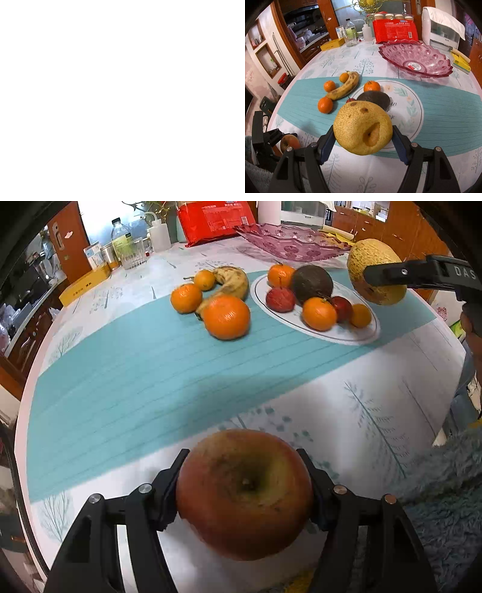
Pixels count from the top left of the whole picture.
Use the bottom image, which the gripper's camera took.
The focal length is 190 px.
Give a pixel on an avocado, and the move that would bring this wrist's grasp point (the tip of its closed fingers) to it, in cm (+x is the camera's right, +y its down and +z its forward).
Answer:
[311, 282], offset (8.3, -17.6, 3.7)

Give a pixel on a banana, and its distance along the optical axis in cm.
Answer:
(232, 282), 18.7 cm

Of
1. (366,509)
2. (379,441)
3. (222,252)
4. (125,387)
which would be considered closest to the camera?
(366,509)

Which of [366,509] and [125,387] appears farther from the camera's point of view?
[125,387]

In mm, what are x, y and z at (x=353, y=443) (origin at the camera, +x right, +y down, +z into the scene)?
(92, 31, 127)

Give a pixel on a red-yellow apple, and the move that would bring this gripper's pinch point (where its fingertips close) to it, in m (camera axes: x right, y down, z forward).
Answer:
[244,494], offset (0.002, 0.002, -0.060)

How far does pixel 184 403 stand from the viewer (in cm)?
14.8

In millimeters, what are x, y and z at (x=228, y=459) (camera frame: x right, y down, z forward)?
(-5, 24, 78)

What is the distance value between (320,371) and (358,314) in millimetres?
108

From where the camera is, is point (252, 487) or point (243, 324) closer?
point (252, 487)

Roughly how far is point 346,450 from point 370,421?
3.9cm

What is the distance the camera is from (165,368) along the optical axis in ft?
0.54

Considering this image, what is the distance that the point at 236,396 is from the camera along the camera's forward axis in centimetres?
14.9

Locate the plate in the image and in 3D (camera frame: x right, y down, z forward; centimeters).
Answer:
(347, 336), at (12.7, -8.2, 18.3)

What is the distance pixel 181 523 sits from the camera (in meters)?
0.10

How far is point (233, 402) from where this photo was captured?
0.15 metres

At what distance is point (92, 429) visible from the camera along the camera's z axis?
0.450 feet

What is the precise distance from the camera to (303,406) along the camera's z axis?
0.14 m

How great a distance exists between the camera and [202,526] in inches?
2.52

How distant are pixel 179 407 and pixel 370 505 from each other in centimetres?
14.7

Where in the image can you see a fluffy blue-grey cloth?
(452, 487)

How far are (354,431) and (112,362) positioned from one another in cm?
25.7
